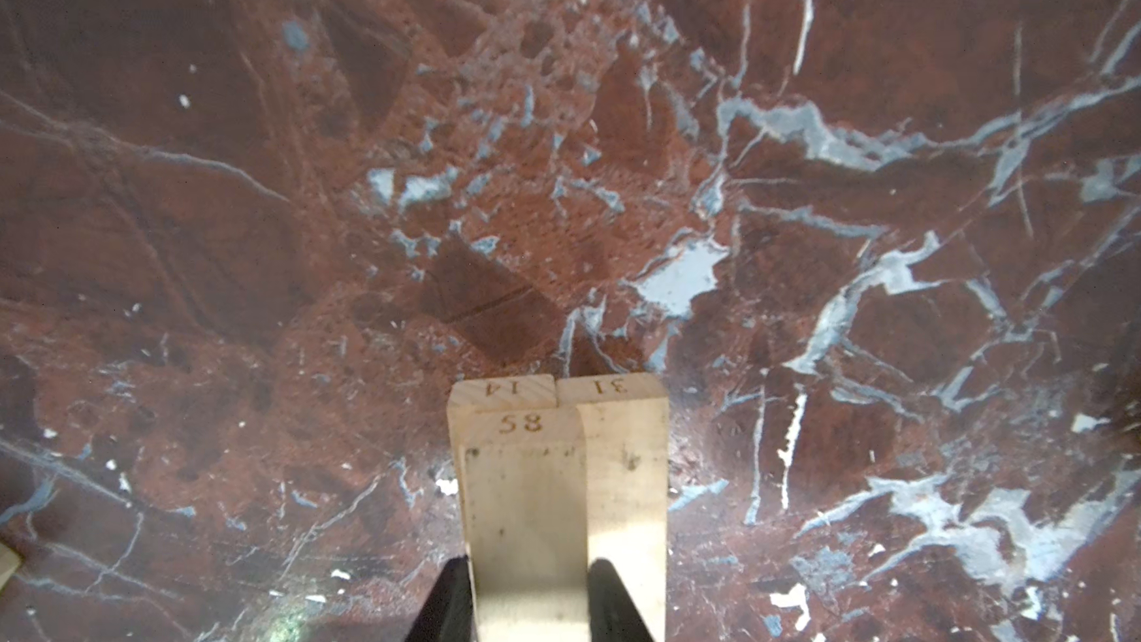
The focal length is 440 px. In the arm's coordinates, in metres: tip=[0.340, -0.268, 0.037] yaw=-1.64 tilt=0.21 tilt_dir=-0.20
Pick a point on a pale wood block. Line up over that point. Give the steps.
Pale wood block: at (623, 405)
Going straight down, the gripper lands at: (532, 592)
Error right in the picture ~ 0.021 m
Error up in the picture ~ 0.035 m
Picture right, in the arm's axes = (cos(yaw), sin(yaw)) = (cos(-1.64), sin(-1.64)) = (-0.069, -0.998)
Picture up, in the arm's axes = (-sin(yaw), cos(yaw)) = (0.998, -0.069)
Move = error right * picture right + error up * picture up = 0.021 * (-0.069, -0.998) + 0.035 * (0.998, -0.069) = (0.033, -0.023) m
Goal = tip + move = (0.340, -0.268) + (0.033, -0.023) = (0.373, -0.291) m
Distance to move = sqrt(0.033**2 + (-0.023)**2) = 0.040 m
Lined up before moving (within 0.02 m)? 0.040 >= 0.02, so no
